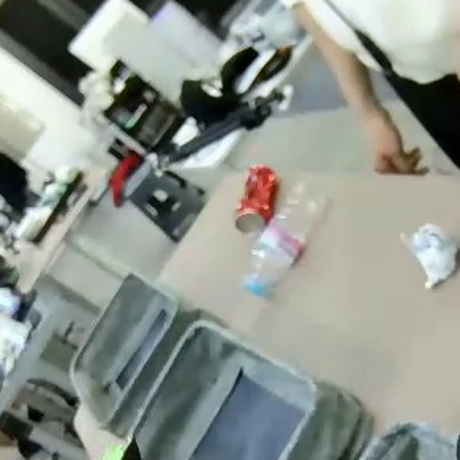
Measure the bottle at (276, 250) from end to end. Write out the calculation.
Actual size ≈ 19.1 cm
Edge pixels: (253, 291), (312, 188)
Size in the image = √((312 - 253)² + (291 - 188)²) = 119 px
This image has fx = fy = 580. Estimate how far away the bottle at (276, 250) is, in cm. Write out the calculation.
Depth = focal length × actual size / size in the image = 580 × 19.1 / 119 = 93.1 cm
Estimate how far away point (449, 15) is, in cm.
54.9
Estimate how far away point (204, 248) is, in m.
1.192
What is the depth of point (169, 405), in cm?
79.3
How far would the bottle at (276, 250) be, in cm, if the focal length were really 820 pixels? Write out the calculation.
Depth = focal length × actual size / size in the image = 820 × 19.1 / 119 = 131.6 cm
